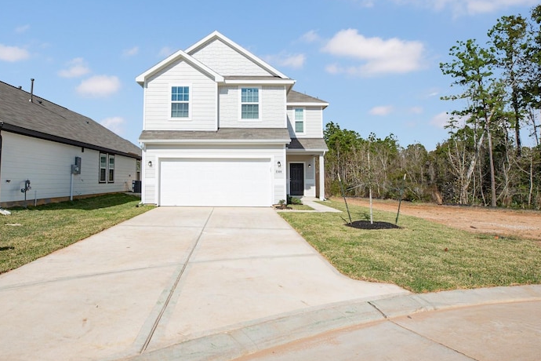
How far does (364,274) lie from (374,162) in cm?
2158

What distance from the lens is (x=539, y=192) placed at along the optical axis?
21.4 m

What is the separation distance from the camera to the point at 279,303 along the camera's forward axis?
4.70m

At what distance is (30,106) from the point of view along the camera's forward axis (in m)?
17.6

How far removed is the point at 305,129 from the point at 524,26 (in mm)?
13448

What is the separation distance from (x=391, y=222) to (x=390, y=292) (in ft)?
23.3

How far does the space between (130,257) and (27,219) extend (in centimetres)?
678

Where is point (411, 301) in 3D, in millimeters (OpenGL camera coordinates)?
(1672, -1449, -4981)

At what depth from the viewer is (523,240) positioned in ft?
32.2

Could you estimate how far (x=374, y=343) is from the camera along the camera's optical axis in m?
3.86

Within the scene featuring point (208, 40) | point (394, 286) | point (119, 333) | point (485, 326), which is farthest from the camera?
point (208, 40)

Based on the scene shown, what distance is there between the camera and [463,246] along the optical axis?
28.4 ft

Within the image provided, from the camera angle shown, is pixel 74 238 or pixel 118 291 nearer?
pixel 118 291

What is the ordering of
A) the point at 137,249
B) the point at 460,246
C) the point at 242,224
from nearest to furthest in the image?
the point at 137,249 → the point at 460,246 → the point at 242,224

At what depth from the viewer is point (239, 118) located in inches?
670

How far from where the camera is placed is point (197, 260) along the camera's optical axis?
657 centimetres

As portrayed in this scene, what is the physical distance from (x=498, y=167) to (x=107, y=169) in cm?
2294

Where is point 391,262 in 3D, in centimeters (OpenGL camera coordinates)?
(198, -134, -678)

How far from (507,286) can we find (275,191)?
35.9 ft

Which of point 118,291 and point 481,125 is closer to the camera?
point 118,291

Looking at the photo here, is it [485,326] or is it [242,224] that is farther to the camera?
[242,224]

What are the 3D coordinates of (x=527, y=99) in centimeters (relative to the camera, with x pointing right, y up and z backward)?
(1449, 469, -2347)

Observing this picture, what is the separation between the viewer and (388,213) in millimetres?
15812
